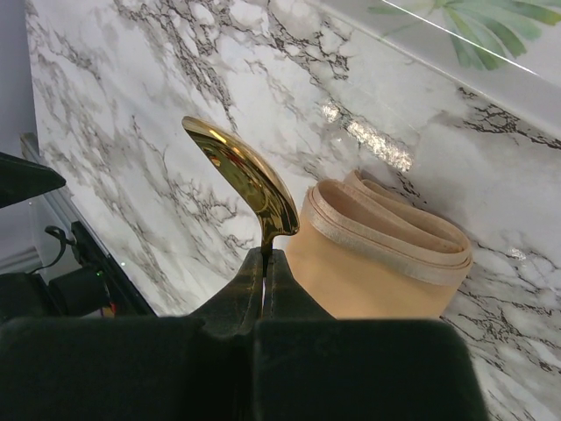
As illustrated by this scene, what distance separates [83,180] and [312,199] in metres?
0.40

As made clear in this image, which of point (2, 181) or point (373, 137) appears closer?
point (373, 137)

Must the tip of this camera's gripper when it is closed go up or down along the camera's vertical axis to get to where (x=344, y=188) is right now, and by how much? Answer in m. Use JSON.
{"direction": "up", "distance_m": 0.031}

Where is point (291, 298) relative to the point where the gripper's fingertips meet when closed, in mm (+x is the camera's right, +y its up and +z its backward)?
(8, -3, 59)

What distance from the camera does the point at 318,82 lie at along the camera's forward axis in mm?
184

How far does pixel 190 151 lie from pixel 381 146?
16.1 cm

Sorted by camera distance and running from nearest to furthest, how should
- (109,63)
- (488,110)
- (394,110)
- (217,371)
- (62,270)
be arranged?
(217,371)
(488,110)
(394,110)
(109,63)
(62,270)

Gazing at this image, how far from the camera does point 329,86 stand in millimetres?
180

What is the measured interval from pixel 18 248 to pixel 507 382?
0.85m

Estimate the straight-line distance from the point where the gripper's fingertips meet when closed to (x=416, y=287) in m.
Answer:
0.07

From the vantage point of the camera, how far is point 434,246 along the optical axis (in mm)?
148

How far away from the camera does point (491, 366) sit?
16.8 centimetres

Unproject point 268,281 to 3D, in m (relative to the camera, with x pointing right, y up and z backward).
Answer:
(-0.004, -0.021, -0.104)

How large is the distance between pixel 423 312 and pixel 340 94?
11.5 cm

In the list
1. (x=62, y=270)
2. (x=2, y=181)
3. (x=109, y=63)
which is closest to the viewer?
(x=2, y=181)

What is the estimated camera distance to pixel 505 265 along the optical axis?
151mm

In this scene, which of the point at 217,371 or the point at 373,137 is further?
the point at 373,137

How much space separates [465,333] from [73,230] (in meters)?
0.53

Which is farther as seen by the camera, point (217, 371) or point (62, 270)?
point (62, 270)

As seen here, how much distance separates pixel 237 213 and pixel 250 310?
0.586ft

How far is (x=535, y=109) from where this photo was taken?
4.95 inches

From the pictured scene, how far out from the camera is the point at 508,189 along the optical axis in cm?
14.1

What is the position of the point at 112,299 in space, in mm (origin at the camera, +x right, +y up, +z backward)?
(-232, -119, -466)

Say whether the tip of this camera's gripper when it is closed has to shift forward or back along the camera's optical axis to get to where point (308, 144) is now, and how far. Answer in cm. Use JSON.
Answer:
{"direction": "forward", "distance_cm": 5.0}

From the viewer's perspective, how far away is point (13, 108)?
518 millimetres

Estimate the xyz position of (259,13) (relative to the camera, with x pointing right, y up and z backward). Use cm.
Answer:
(-1.4, 11.3, -19.5)

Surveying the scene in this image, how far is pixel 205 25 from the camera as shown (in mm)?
225
